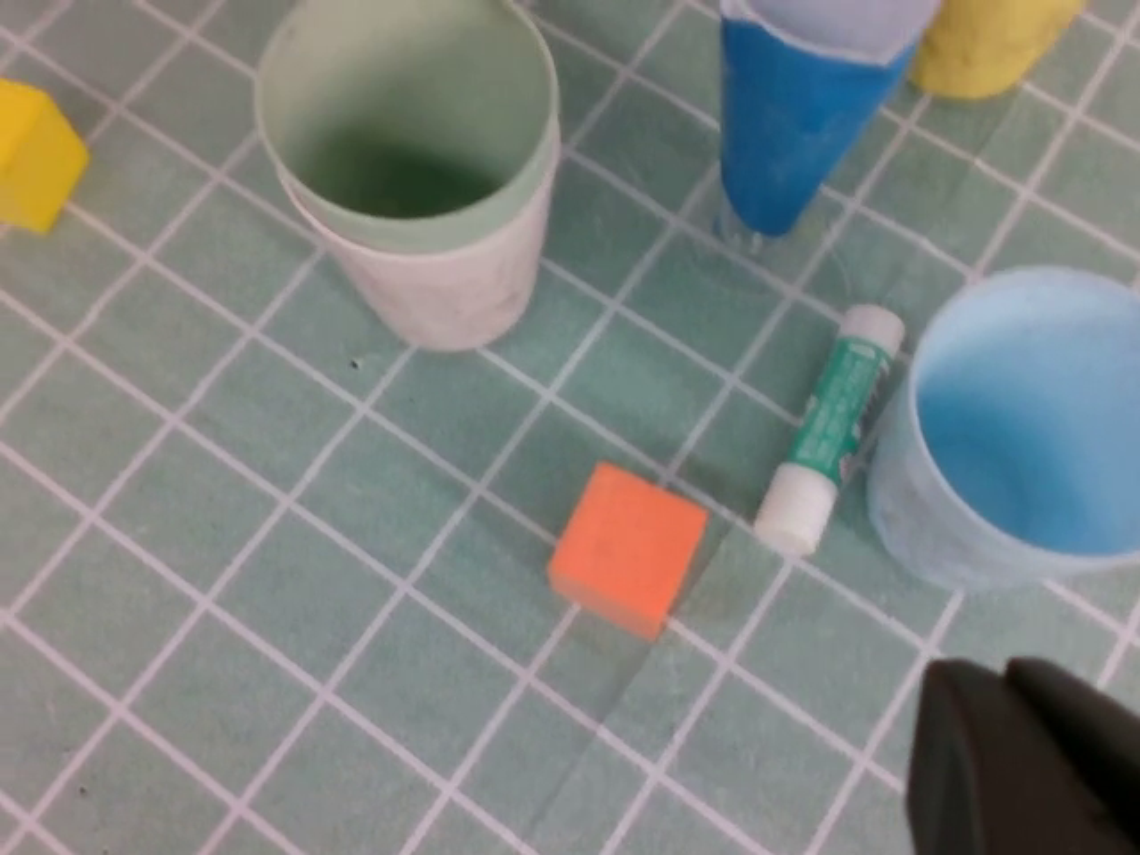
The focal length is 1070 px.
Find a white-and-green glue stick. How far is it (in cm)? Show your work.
Pixel: (829, 430)
Endpoints: (776, 553), (881, 309)
Apparent span = sqrt((881 - 776)^2 + (553 - 309)^2) = 266 px
Actual span: about 9.3 cm
Depth = focal length * actual span / apparent span = 1070 * 9.3 / 266 = 37.4 cm
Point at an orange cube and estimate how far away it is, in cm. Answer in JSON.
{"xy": [627, 551], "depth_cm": 32.2}
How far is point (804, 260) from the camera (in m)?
0.394
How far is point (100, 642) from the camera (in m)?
0.351
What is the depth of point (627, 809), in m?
0.338
